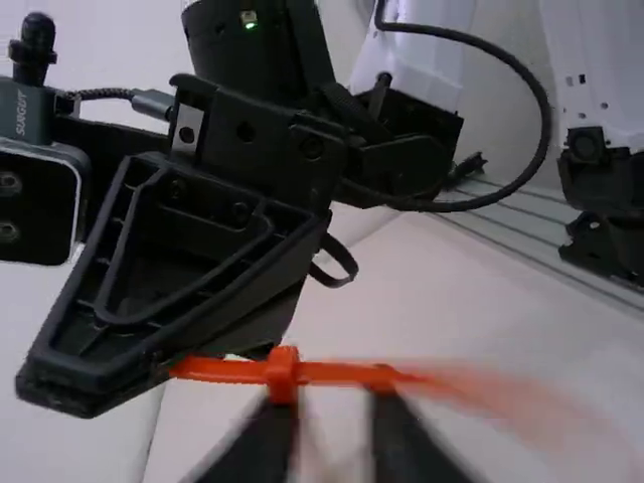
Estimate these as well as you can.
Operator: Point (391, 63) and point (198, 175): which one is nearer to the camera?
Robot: point (198, 175)
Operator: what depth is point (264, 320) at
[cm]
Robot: 11.9 centimetres
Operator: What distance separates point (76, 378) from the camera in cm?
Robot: 6.5 centimetres
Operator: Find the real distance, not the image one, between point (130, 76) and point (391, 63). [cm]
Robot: 68.4 centimetres
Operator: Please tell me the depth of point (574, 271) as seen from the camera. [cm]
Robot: 47.6 centimetres
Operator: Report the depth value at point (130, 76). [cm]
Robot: 72.9 centimetres
